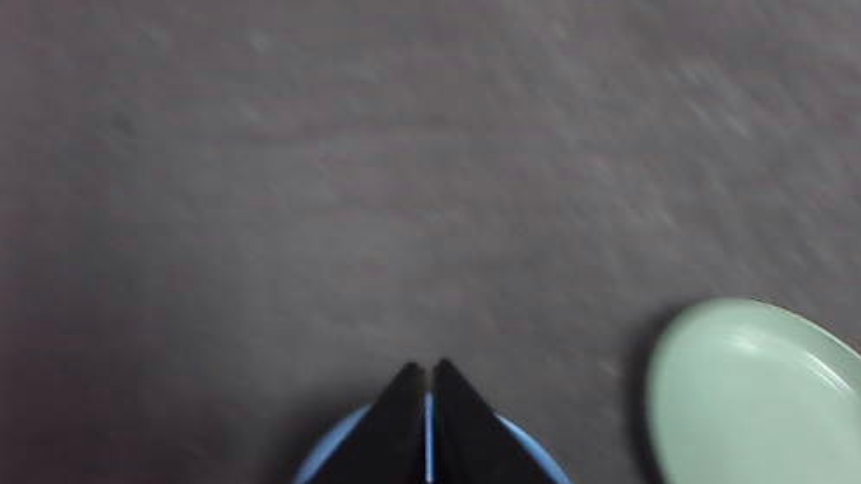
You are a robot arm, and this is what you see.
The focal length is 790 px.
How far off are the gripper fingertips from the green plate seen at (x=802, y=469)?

~43.9 cm.

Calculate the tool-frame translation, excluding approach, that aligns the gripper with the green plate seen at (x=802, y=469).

22.2 cm to the right and 25.0 cm down.

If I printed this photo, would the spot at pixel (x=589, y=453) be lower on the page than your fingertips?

Yes.

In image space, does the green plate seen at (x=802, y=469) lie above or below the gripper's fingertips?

Below.

